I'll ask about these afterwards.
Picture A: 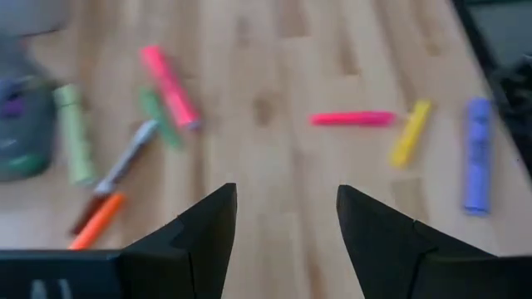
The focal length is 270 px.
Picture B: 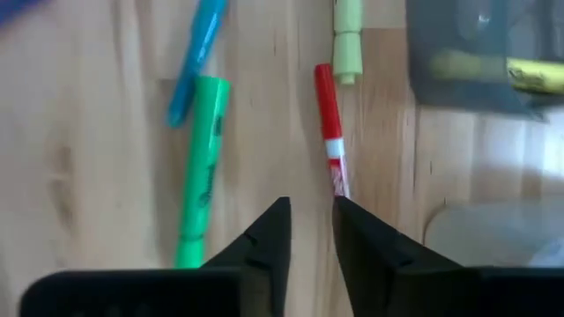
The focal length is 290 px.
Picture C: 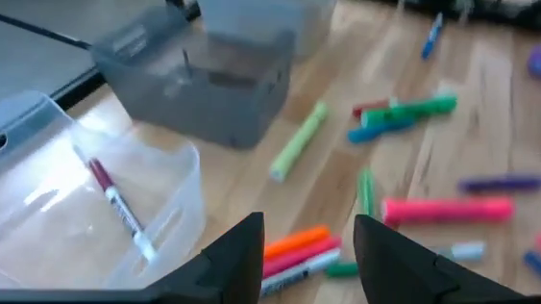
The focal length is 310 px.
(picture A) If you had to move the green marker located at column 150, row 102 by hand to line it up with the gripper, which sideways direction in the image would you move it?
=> right
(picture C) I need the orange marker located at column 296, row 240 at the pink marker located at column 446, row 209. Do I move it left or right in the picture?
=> right
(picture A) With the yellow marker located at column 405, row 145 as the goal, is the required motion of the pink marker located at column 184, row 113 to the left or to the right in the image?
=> right
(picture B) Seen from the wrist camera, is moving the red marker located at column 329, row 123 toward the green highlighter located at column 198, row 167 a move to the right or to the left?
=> left
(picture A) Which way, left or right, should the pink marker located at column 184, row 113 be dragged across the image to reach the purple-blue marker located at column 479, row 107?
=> right
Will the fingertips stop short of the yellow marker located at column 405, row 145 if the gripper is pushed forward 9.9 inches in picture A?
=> No.
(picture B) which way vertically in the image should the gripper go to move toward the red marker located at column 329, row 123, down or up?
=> up
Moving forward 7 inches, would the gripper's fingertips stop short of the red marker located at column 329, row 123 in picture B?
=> No.
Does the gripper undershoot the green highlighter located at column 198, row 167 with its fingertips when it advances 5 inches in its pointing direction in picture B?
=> No.
